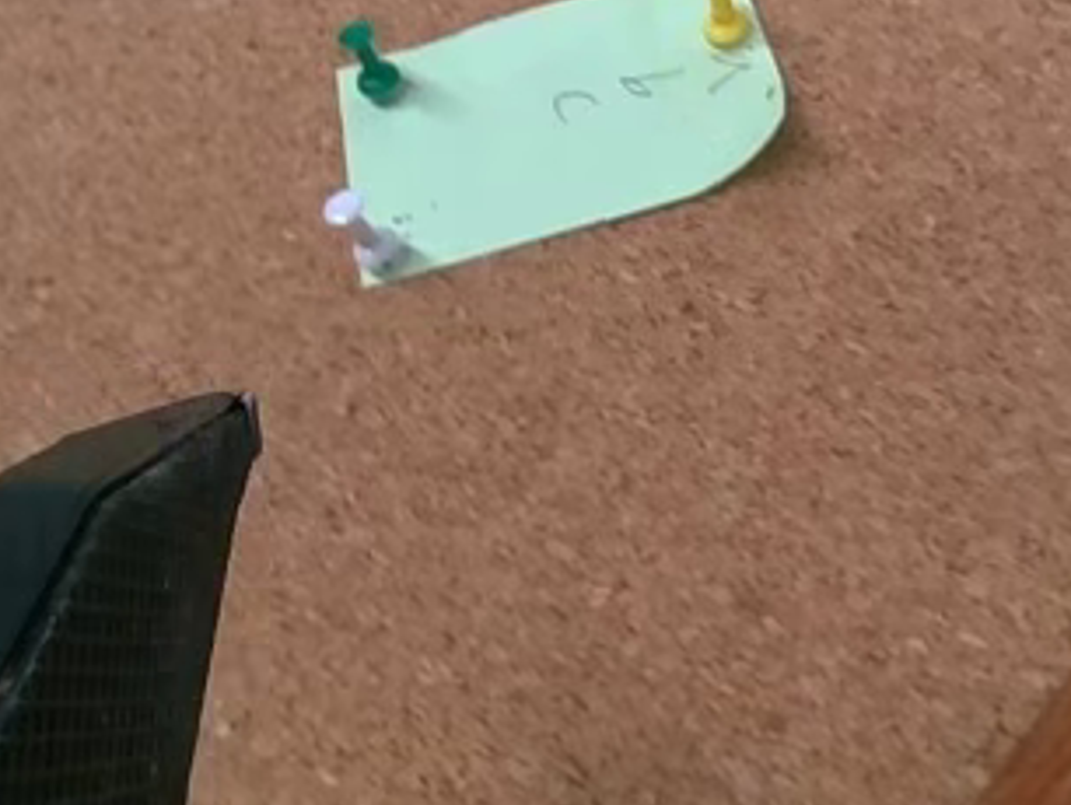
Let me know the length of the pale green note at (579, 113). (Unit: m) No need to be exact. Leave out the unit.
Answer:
0.08
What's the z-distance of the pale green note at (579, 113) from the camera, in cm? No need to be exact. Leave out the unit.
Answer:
24
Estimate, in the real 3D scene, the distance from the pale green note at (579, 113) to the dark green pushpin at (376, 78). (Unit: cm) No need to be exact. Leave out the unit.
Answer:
4
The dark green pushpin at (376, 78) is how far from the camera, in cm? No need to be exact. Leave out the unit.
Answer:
24
